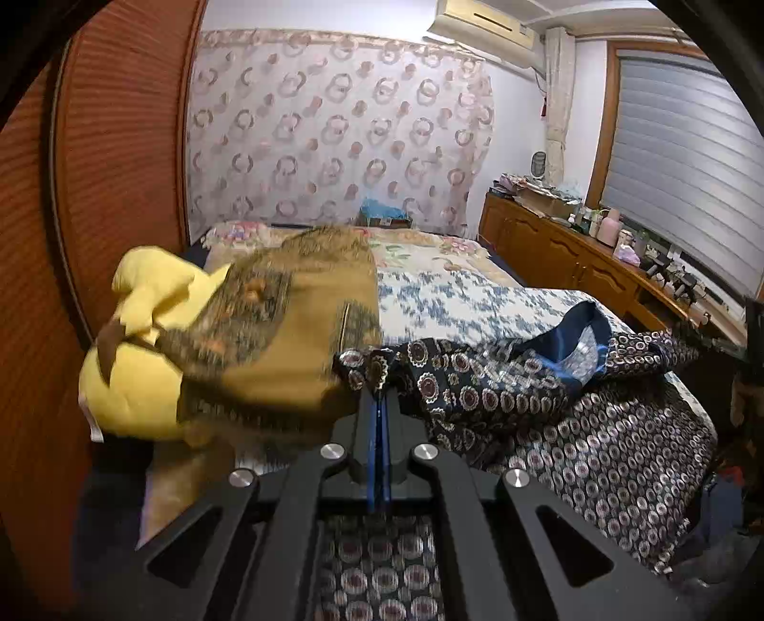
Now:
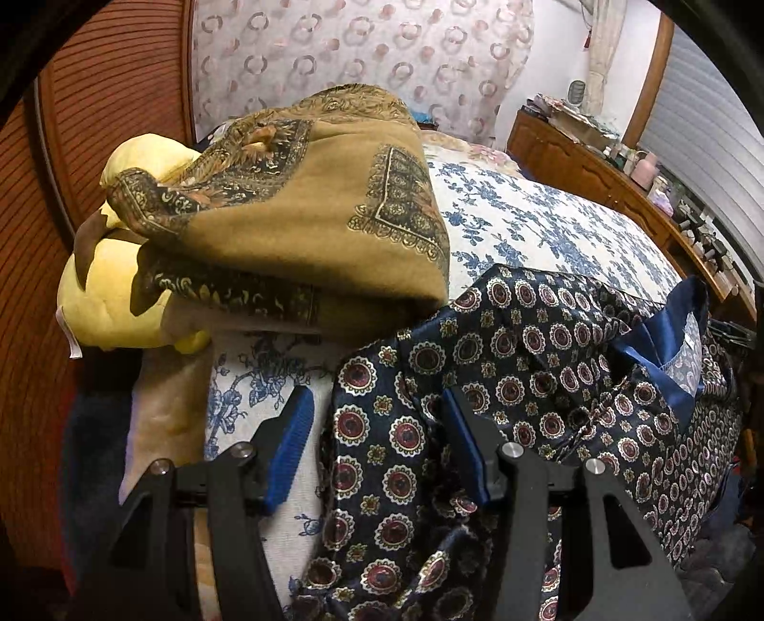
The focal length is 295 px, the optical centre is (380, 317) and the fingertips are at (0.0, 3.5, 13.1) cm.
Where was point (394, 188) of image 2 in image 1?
[347, 343]
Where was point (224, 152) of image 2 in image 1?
[226, 297]
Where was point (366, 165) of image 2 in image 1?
[329, 323]
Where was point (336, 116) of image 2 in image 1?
[310, 262]
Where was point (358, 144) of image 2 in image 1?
[324, 300]
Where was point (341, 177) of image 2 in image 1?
[312, 333]
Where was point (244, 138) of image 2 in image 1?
[241, 286]
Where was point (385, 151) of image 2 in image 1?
[342, 309]
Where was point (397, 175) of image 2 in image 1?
[350, 332]
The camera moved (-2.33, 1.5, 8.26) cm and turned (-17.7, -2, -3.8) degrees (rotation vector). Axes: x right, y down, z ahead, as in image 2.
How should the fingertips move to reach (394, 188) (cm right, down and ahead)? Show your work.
In image 1: (347, 343)
Lens distortion: too large to triangulate
Depth by eye ≈ 13.6 cm
Right of the camera ≈ 0.7 cm
Down from the camera ≈ -6.4 cm
Offset = (right, down, depth) − fingertips = (0.7, -6.4, 13.6) − (0.0, 3.5, 13.1) = (0.7, -9.9, 0.5) cm
Would closing now pinch that exact spot? no
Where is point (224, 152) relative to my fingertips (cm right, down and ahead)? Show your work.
In image 1: (226, 297)
Lens distortion: too large to triangulate
Depth by eye ≈ 18.8 cm
Right of the camera ≈ -12.8 cm
Down from the camera ≈ -13.6 cm
Offset = (right, down, depth) − fingertips = (-12.8, -13.6, 18.8) − (0.0, 3.5, 13.1) = (-12.8, -17.1, 5.7) cm
Would closing now pinch that exact spot? no
